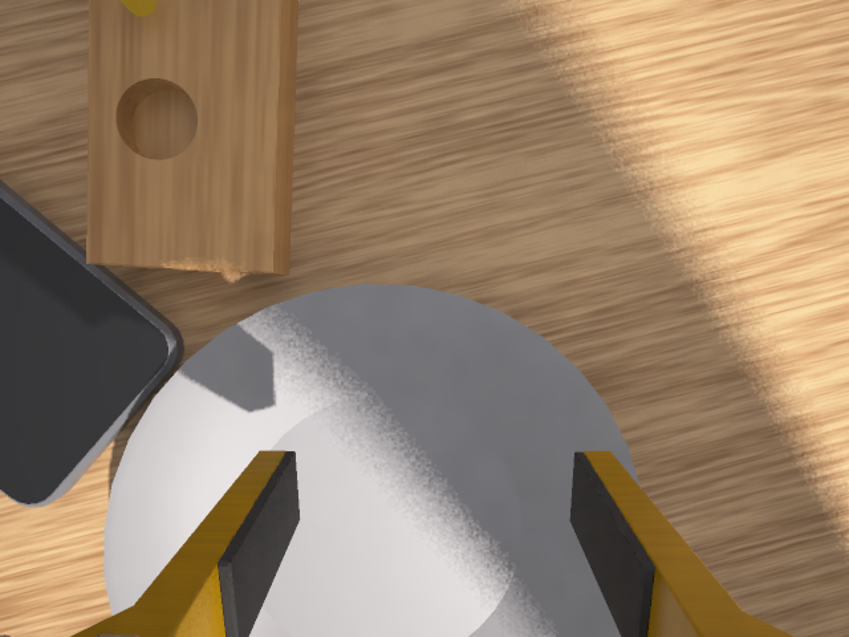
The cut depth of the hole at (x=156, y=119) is 0.3 inches.
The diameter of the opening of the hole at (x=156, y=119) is 0.9 inches.
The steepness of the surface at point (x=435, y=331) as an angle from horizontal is 19 deg.
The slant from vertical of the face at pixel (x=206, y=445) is 71 deg.
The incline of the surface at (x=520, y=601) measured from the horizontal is 25 deg.
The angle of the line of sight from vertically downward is 4 deg.
